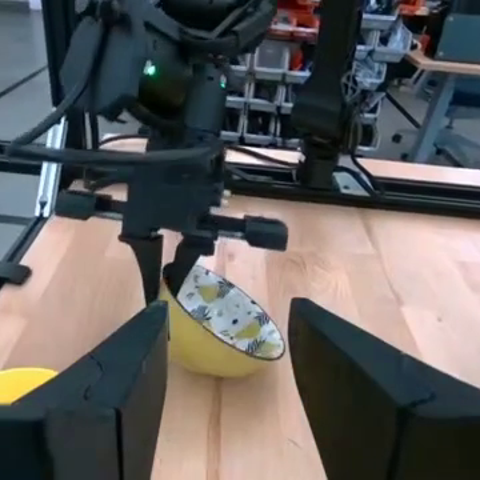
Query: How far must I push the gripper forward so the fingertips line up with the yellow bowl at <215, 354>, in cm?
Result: About 18.7 centimetres.
